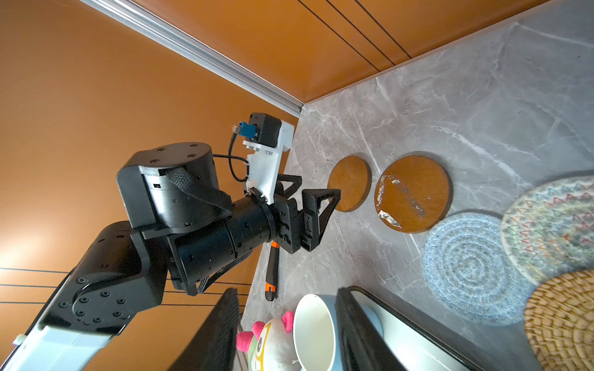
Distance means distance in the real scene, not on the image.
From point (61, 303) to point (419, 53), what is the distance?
1.872 feet

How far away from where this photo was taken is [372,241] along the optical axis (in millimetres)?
348

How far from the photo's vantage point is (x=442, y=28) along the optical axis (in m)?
0.334

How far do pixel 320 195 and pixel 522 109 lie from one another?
0.244 m

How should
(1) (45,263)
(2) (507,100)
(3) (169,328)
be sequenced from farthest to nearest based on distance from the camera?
(3) (169,328) → (1) (45,263) → (2) (507,100)

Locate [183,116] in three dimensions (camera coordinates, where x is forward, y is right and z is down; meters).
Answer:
(0.615, -0.316, -0.175)

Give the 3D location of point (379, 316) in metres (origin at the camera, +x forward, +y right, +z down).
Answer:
(0.296, 0.128, 0.183)

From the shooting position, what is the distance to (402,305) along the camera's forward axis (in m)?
0.282

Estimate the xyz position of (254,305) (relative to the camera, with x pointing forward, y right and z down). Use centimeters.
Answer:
(62.2, -10.7, 35.4)

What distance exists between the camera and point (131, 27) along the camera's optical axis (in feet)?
1.767

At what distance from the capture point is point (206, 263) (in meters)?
0.195

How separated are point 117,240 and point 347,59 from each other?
0.503 m

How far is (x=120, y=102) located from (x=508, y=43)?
2.540ft

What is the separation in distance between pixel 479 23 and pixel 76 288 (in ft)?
1.820

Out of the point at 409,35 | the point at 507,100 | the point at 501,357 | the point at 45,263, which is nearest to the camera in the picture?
the point at 501,357

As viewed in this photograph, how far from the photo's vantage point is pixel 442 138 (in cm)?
29.7

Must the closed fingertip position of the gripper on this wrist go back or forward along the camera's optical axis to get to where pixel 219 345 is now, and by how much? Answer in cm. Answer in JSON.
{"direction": "back", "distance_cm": 2.5}

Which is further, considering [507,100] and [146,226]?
[507,100]

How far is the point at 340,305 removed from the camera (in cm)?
8.7

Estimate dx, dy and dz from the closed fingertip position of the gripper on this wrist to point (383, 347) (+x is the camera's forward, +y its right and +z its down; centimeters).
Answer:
(-3.2, 2.9, -0.3)

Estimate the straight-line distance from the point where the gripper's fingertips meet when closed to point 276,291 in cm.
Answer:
50.2

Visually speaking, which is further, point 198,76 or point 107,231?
point 198,76

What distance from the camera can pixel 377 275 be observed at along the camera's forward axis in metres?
0.323

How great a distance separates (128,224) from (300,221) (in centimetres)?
18.1

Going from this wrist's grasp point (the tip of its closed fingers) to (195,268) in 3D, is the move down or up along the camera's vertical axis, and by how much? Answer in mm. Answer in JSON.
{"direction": "down", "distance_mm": 25}

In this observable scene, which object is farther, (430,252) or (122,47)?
(122,47)

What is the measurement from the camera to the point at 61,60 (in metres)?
0.489
